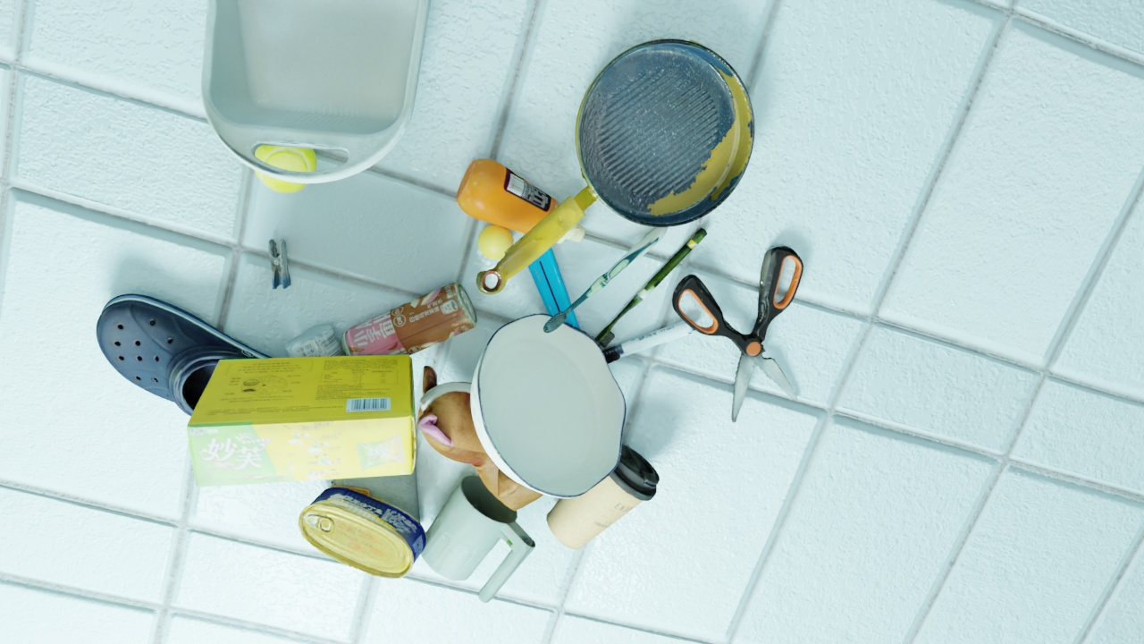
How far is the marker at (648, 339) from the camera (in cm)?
98.9
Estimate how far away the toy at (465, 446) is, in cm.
94.6
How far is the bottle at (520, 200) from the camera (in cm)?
91.2
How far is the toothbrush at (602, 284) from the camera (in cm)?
93.2
